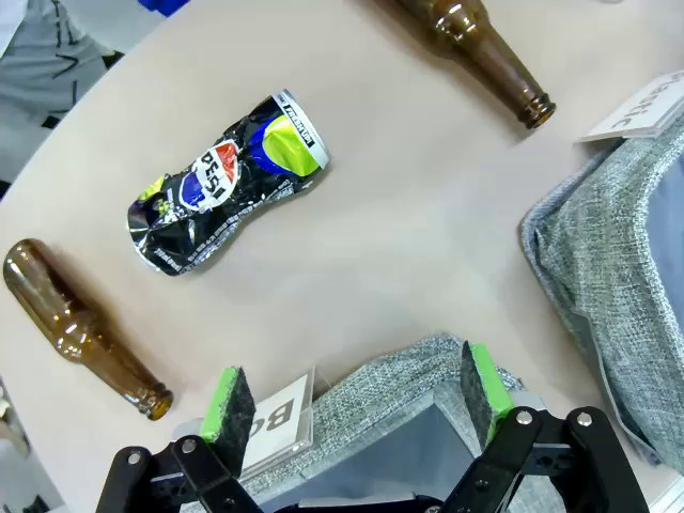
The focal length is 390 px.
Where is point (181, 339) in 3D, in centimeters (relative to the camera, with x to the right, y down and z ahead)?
(-11.6, 5.5, 25.9)

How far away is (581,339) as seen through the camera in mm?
202

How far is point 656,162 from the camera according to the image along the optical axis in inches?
4.66

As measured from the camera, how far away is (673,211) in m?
0.118

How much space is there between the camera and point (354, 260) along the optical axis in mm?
246

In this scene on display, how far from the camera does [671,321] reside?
11.2cm

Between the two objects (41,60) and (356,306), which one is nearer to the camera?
(356,306)

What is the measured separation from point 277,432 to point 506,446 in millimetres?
135

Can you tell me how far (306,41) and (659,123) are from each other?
0.253m

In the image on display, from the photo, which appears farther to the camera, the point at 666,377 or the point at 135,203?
the point at 135,203

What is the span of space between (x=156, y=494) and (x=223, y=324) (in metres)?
0.175

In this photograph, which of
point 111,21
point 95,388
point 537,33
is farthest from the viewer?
point 111,21

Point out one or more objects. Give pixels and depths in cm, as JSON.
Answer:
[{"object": "dark can", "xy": [227, 182], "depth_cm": 21.4}]

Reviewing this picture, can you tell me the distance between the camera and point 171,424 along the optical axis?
255 mm

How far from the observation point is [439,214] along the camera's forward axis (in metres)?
0.240

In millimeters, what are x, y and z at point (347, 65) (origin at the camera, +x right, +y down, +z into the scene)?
(4, -144, 260)

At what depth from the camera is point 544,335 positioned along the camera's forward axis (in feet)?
0.729

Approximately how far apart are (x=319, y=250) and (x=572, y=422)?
0.189 m
